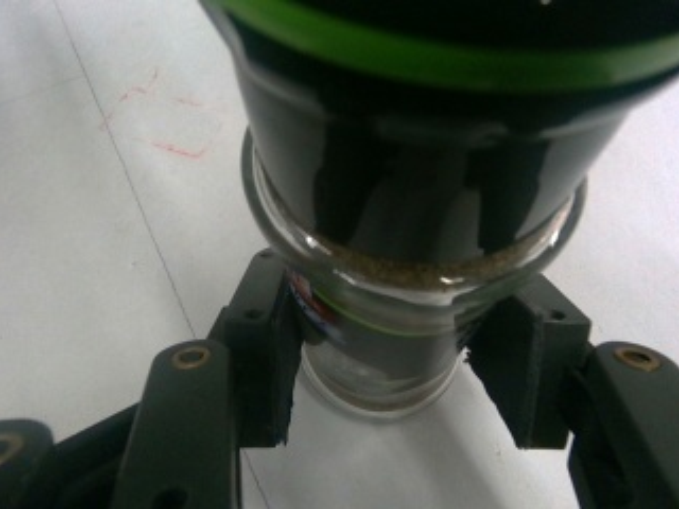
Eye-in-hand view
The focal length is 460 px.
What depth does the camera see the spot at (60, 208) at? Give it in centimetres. Around 15.0 centimetres.
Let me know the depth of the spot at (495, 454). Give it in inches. Around 4.4 inches.
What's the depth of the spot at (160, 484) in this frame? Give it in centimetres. Around 3.9 centimetres.
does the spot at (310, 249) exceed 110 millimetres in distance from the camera Nope.
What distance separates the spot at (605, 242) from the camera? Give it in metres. Around 0.139 metres.
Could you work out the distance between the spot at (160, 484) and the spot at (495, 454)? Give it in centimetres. Around 9.5 centimetres.
